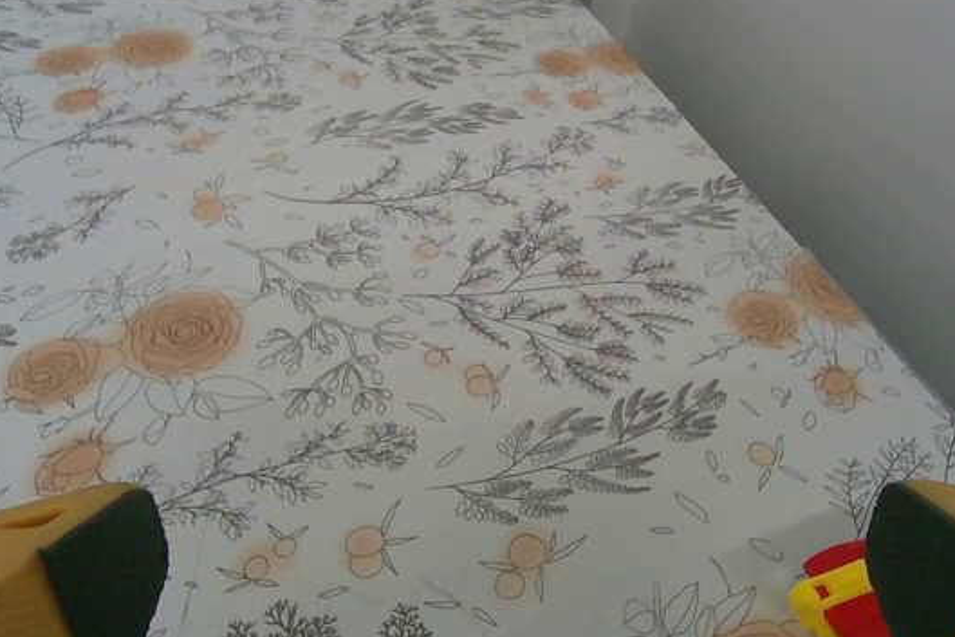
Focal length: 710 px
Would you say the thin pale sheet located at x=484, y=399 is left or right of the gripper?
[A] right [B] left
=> [B] left
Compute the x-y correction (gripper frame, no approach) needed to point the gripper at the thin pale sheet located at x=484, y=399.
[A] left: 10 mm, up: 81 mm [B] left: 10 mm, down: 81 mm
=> [B] left: 10 mm, down: 81 mm
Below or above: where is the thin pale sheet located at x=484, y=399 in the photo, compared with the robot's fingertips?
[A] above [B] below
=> [A] above
